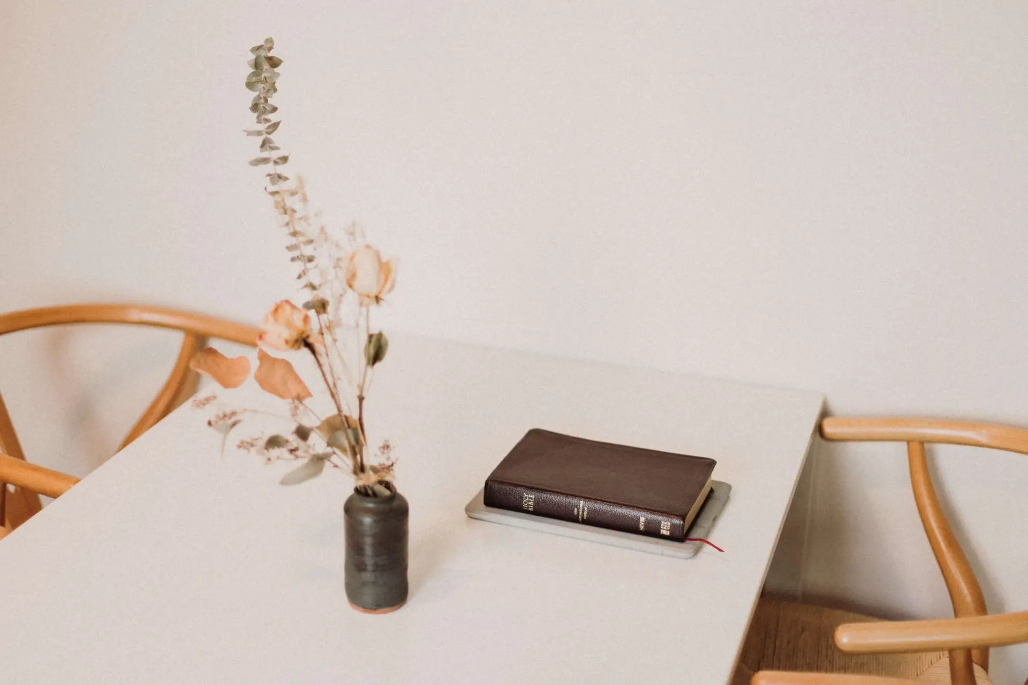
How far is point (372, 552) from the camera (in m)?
1.018
